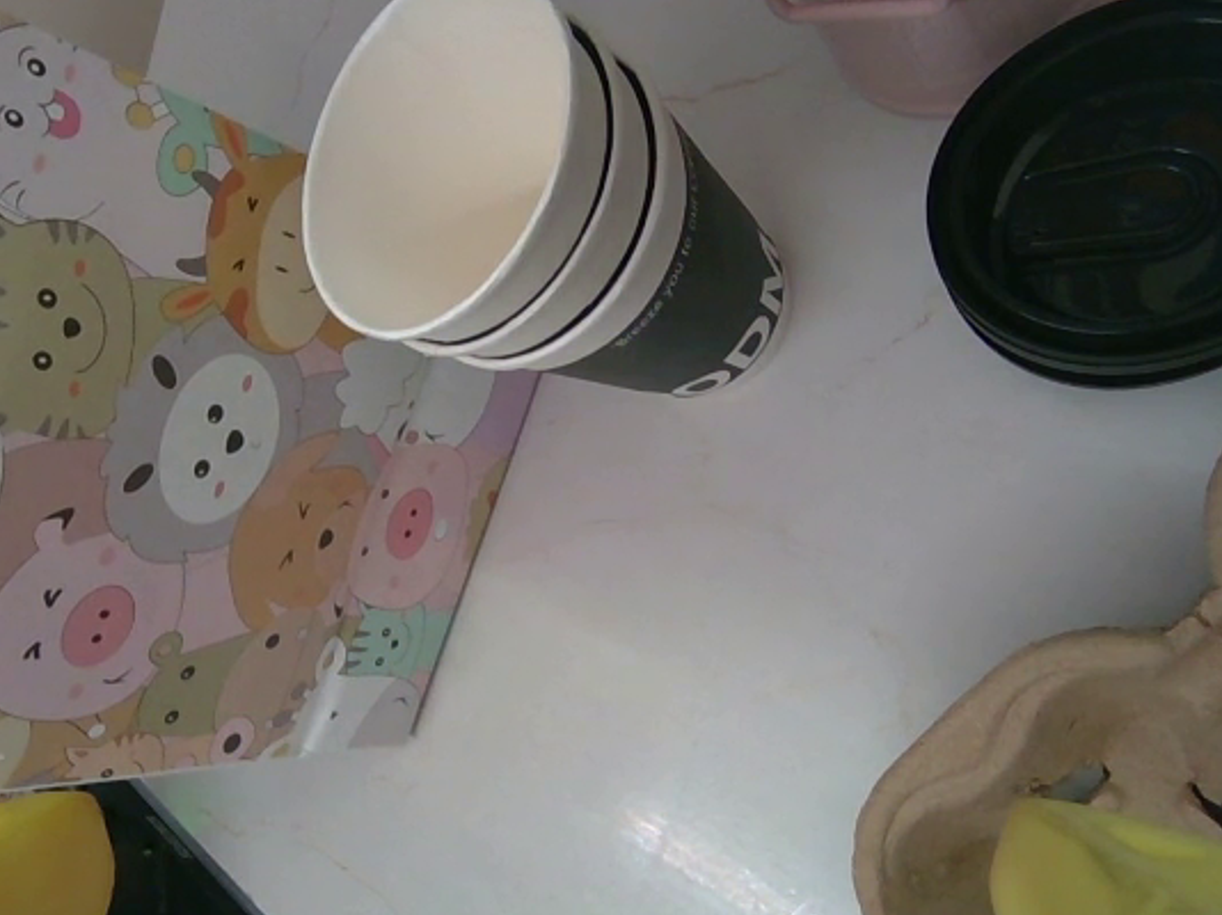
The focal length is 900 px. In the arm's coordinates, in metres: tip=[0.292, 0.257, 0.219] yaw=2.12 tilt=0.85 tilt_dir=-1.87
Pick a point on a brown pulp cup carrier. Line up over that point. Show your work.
Brown pulp cup carrier: pixel (1168, 712)
Going straight down, the gripper lands at: (927, 727)
Offset right in the image: about 0.046 m
Offset up in the image: about 0.005 m
Image right, in the arm's axes = (cos(yaw), sin(yaw)) = (cos(2.12), sin(2.12)) = (-0.522, 0.853)
Image up, in the arm's axes = (-sin(yaw), cos(yaw)) = (-0.853, -0.522)
Move = offset right * image right + offset up * image up = 0.046 * (-0.522, 0.853) + 0.005 * (-0.853, -0.522) = (-0.028, 0.037) m
Goal = tip + move = (0.292, 0.257) + (-0.028, 0.037) = (0.264, 0.294) m
Distance to move = sqrt((-0.028)^2 + 0.037^2) = 0.046 m
Already lined up (within 0.02 m)? 0.046 >= 0.02, so no
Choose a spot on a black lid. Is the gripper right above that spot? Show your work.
Black lid: pixel (1101, 204)
Going straight down, the gripper lands at: (927, 727)
Offset right in the image: about 0.041 m
Offset up in the image: about 0.130 m
Image right, in the arm's axes = (cos(yaw), sin(yaw)) = (cos(2.12), sin(2.12)) = (-0.522, 0.853)
Image up, in the arm's axes = (-sin(yaw), cos(yaw)) = (-0.853, -0.522)
Move = offset right * image right + offset up * image up = 0.041 * (-0.522, 0.853) + 0.130 * (-0.853, -0.522) = (-0.132, -0.033) m
Goal = tip + move = (0.292, 0.257) + (-0.132, -0.033) = (0.160, 0.224) m
Distance to move = sqrt((-0.132)^2 + (-0.033)^2) = 0.136 m
Lined up (within 0.02 m)? 0.136 >= 0.02, so no
